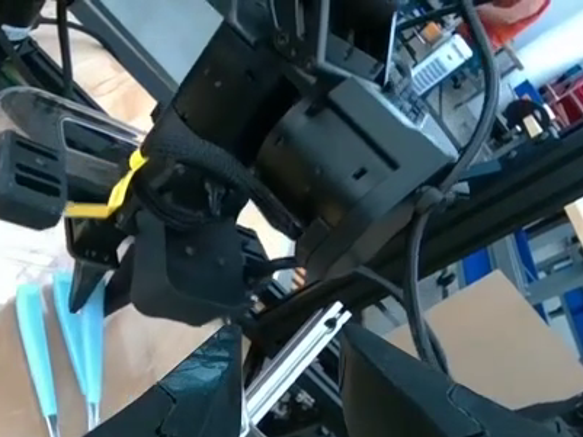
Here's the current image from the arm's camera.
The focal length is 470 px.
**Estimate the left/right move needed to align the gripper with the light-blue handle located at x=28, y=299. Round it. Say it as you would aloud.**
left sixteen centimetres

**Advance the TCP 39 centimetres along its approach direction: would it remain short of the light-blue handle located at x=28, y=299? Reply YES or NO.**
NO

